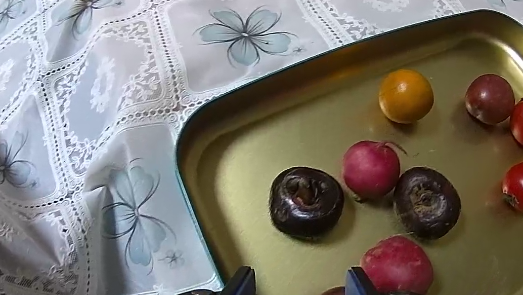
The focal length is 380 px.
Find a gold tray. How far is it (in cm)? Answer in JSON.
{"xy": [304, 114], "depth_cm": 25.9}
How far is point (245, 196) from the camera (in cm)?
23.7
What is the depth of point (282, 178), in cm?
22.2
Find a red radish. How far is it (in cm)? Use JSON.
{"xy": [396, 265], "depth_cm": 19.4}
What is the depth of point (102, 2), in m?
0.30
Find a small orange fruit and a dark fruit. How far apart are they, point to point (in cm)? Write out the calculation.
Small orange fruit: at (405, 91), depth ≈ 23.7 cm
Dark fruit: at (425, 198), depth ≈ 22.0 cm
Offset in the image plane ≈ 7.0 cm
Depth offset = 23.7 − 22.0 = 1.7 cm
Distance = √(offset in the image plane² + depth offset²) = √(7.0² + 1.7²) = 7.2 cm
